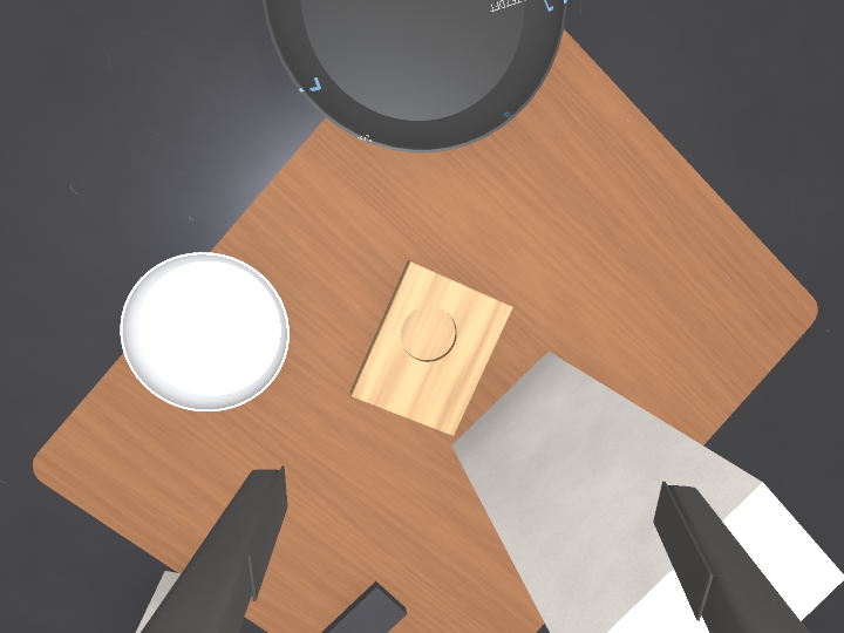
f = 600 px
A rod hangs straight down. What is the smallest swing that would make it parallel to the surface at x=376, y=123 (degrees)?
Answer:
60
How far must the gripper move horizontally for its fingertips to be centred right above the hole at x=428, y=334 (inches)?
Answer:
0.8
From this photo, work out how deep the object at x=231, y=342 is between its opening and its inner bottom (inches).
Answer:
0.5
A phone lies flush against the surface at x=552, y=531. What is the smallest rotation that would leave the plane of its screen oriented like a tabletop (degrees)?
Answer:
90
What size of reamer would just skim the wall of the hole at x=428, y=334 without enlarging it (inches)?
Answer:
1.2
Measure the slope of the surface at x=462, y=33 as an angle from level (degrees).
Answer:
0
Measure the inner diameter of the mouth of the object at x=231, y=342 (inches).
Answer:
3.2
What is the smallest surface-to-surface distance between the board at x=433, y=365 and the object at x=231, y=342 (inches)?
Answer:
1.6
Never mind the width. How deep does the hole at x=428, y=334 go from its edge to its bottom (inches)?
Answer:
0.2
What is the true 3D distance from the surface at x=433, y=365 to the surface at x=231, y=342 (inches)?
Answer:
4.3
